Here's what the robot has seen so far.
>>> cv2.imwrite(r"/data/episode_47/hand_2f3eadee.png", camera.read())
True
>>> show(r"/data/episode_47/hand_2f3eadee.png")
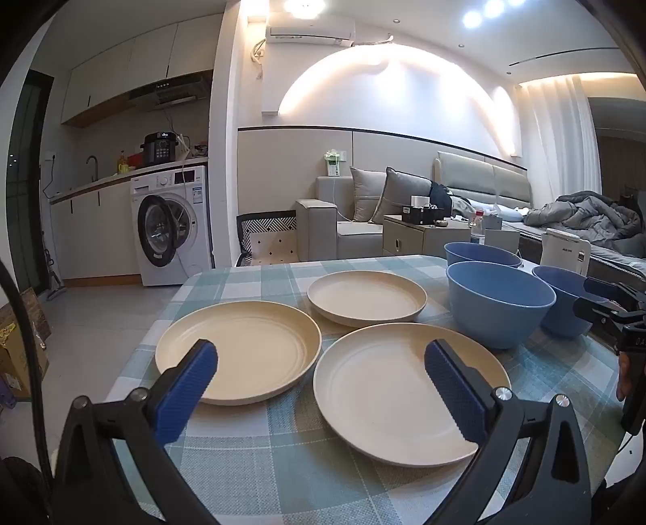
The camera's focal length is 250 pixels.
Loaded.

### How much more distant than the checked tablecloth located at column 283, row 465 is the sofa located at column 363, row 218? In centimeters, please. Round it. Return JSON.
{"result_cm": 182}

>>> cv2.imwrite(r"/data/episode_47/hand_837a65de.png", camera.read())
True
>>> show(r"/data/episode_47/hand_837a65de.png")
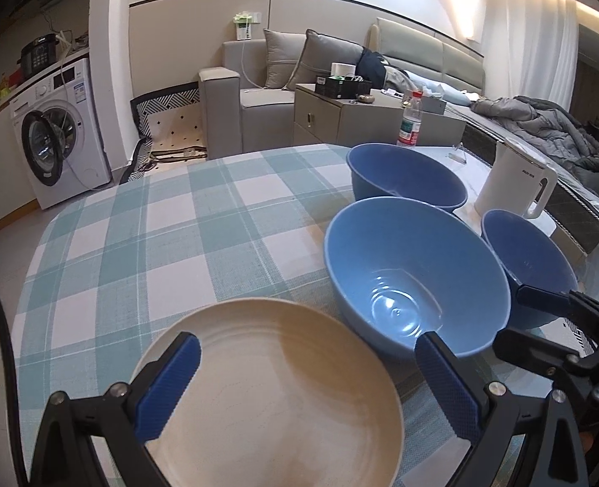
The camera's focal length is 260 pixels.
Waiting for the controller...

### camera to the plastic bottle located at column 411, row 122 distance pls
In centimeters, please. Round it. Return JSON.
{"result_cm": 73}

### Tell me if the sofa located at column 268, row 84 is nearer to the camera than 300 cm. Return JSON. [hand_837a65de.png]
{"result": true}

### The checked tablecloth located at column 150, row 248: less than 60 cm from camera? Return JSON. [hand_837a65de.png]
{"result": true}

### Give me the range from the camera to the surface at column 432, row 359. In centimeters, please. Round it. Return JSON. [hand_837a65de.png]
{"result_cm": 9}

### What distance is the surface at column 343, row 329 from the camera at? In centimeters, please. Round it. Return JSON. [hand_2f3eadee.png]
{"result_cm": 34}

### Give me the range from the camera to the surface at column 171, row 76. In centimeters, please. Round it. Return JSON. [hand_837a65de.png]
{"result_cm": 144}

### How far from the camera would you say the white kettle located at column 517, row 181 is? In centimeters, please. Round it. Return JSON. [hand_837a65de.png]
{"result_cm": 44}

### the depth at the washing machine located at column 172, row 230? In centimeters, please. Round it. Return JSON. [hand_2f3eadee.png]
{"result_cm": 126}

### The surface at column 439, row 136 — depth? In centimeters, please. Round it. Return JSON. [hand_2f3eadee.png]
{"result_cm": 219}

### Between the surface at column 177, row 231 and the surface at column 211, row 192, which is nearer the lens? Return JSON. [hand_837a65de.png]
{"result": "surface at column 177, row 231"}

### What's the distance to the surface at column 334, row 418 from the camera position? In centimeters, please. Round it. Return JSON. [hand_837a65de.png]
{"result_cm": 15}

